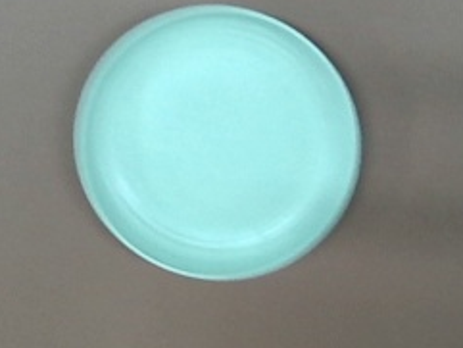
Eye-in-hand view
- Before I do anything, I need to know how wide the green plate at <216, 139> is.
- roughly 20.2 centimetres
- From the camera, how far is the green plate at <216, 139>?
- roughly 54.8 centimetres
